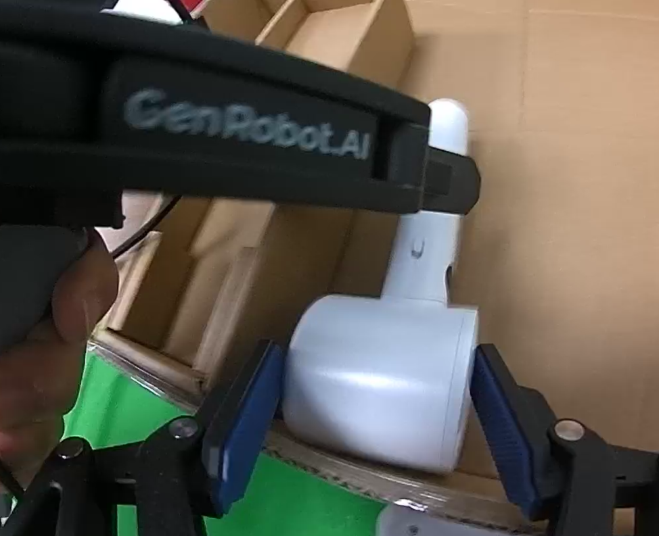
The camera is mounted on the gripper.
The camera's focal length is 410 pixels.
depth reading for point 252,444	88 mm.
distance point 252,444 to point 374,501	97 mm.
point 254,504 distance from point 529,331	155 mm.
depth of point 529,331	153 mm.
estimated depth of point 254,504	176 mm.
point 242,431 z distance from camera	84 mm.
